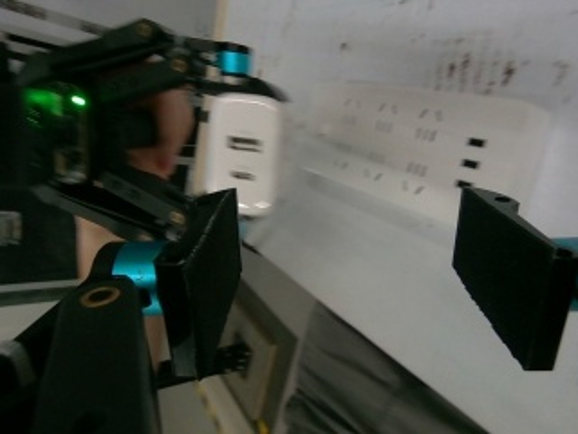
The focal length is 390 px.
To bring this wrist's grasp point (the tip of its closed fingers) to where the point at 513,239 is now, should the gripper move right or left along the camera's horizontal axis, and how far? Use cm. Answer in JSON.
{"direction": "right", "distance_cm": 3.1}

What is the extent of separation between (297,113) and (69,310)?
41.6cm

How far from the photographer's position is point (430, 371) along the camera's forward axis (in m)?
0.304

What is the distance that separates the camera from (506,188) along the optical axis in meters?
0.230

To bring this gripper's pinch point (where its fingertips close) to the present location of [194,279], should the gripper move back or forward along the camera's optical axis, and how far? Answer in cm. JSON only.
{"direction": "back", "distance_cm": 4.1}

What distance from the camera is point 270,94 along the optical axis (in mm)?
178

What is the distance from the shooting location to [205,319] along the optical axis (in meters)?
0.075

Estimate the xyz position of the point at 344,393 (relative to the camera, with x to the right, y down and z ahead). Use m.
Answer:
(0.055, 0.175, 0.386)

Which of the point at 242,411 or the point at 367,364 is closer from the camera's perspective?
the point at 367,364

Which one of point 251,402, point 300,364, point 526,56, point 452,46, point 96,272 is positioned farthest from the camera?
point 251,402

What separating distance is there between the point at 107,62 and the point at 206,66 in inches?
1.79

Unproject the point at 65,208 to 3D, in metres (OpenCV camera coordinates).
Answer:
(-0.113, -0.004, 0.205)

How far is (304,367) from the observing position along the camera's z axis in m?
0.439

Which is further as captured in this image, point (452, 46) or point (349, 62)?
point (349, 62)

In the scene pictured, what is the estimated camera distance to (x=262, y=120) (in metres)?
0.177

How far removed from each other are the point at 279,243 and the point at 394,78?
0.234m

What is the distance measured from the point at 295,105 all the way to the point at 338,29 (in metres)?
0.096

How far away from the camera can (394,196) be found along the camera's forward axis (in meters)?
0.301

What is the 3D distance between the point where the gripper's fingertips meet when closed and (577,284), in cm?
5.8

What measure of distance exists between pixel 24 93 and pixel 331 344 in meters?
0.333

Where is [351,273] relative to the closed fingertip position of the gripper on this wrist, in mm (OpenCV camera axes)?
(46, 49, 267)

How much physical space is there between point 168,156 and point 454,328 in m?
0.236

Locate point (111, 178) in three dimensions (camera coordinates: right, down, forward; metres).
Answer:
(-0.088, -0.019, 0.200)

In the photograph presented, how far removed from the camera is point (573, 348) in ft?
0.732

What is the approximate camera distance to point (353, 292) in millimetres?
376

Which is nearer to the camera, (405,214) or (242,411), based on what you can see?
(405,214)

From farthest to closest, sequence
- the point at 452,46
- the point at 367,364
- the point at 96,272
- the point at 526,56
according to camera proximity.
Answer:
the point at 367,364 > the point at 452,46 > the point at 526,56 > the point at 96,272
